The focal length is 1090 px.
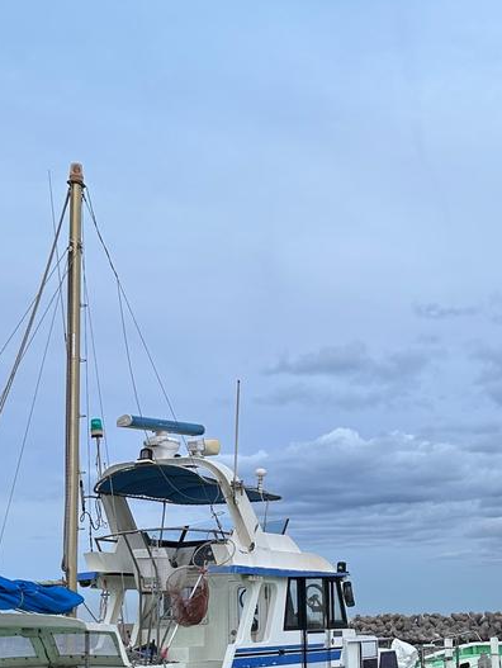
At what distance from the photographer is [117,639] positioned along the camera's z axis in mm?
11396

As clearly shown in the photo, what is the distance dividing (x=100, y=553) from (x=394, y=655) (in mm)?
4873

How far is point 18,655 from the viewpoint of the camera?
11.7 meters

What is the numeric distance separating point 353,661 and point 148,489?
3.75 metres

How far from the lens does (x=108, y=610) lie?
1437cm

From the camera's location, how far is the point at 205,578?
13.6 m

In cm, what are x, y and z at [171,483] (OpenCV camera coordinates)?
(-108, 207, 1482)

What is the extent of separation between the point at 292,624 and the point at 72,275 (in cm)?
539

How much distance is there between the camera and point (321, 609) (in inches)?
575

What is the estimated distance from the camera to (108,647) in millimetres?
11552

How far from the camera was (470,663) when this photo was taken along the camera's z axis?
22041 mm

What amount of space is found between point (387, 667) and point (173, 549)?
3.90 meters

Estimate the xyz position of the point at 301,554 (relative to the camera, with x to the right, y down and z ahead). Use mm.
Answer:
(676, 3027, 14588)

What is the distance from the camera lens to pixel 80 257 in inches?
579

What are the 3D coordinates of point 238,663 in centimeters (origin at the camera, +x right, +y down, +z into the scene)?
(-16, 393, 1257)

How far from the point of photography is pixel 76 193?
14.9 metres
